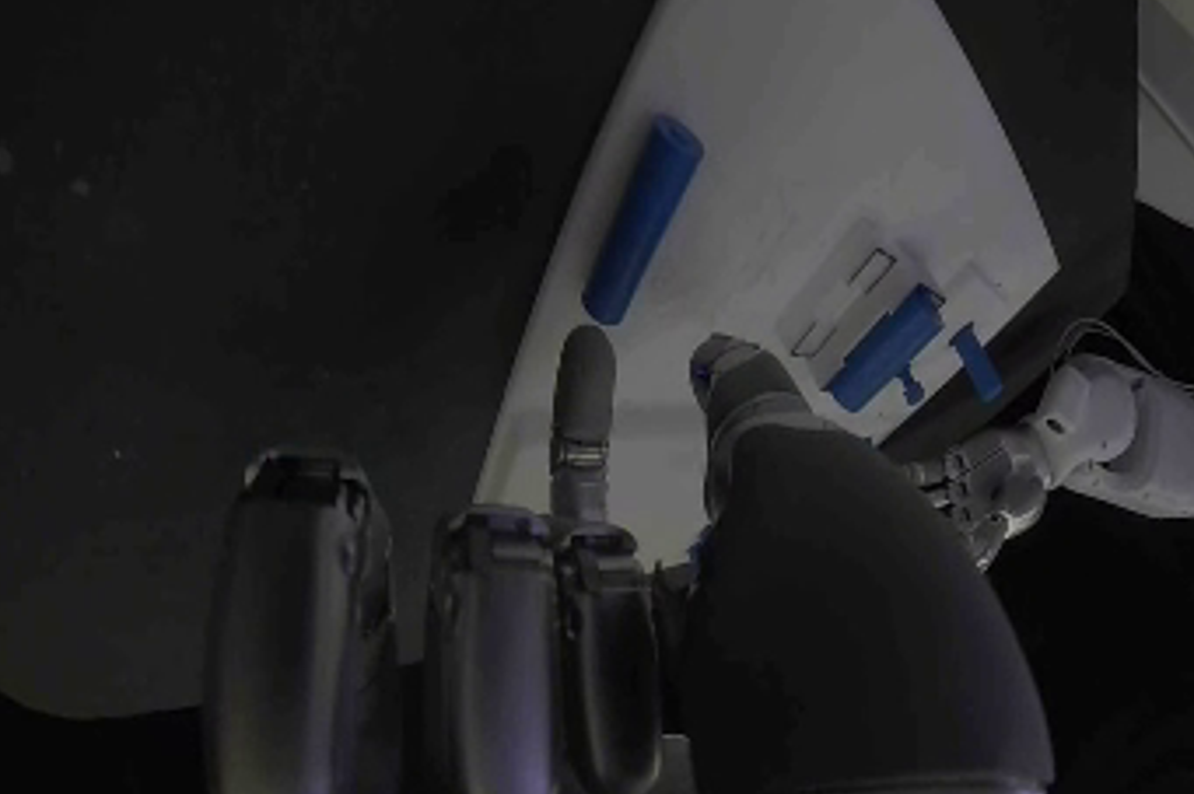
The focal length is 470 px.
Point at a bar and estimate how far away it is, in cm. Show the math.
Pixel: (649, 215)
Endpoints: (592, 317), (683, 128)
Size in pixels = √((683 - 592)² + (317 - 128)²) = 210 px
Actual size ≈ 5.2 cm
Distance = focal length · actual size / size in pixels = 470 · 5.2 / 210 = 11.6 cm
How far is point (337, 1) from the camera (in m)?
0.07
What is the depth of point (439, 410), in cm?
17.2
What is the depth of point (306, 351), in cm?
12.6
